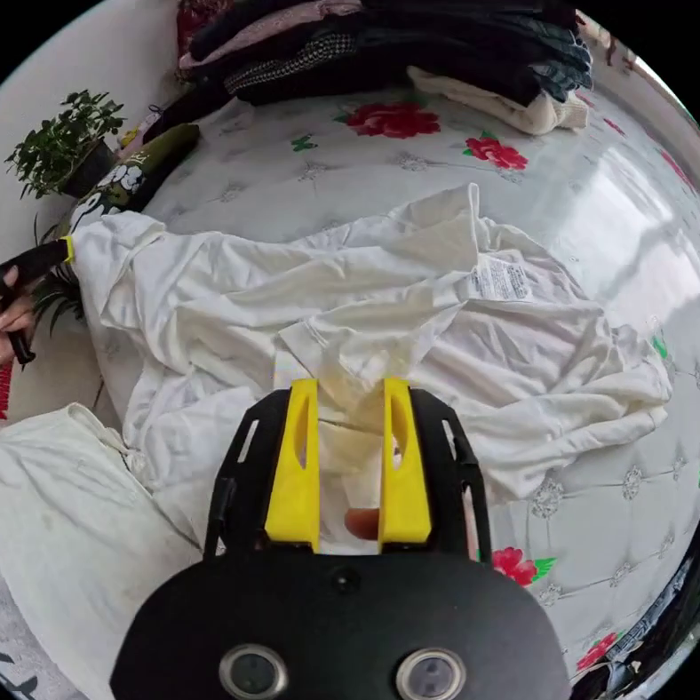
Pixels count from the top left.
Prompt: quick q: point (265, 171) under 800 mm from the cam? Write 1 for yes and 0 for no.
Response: 1

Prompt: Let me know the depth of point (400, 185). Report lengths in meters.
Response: 0.270

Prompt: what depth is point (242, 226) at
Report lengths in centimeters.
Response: 29.4

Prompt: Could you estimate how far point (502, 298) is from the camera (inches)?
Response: 7.9

